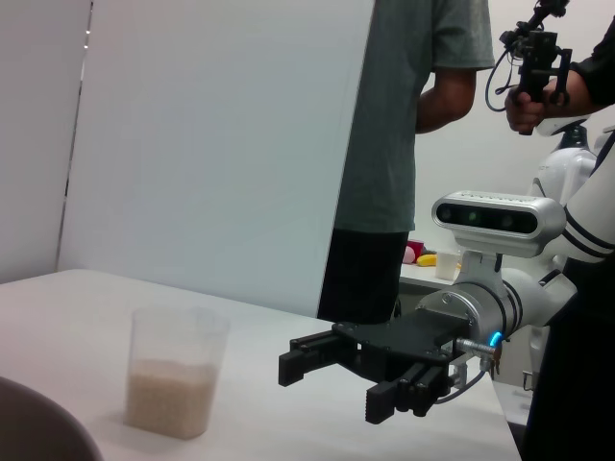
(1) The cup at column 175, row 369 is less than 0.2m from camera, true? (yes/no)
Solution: No.
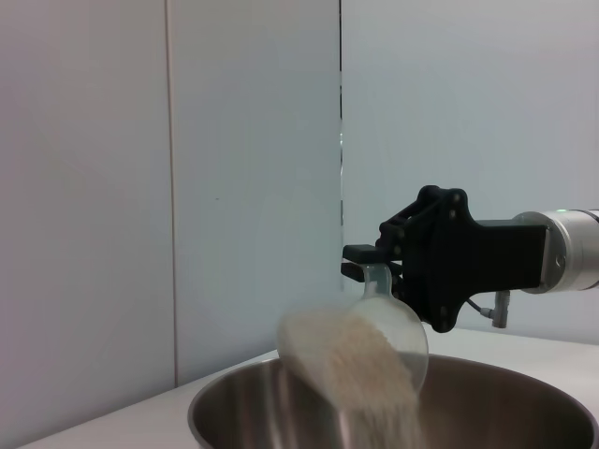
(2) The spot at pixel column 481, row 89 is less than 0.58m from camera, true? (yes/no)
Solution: No.
